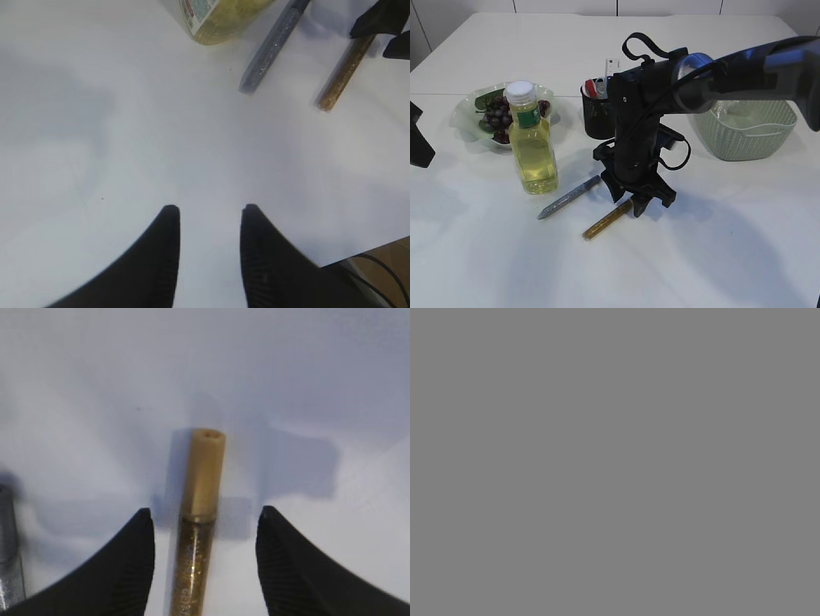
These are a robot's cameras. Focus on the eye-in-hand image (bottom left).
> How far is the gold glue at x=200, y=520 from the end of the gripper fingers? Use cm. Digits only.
0.6
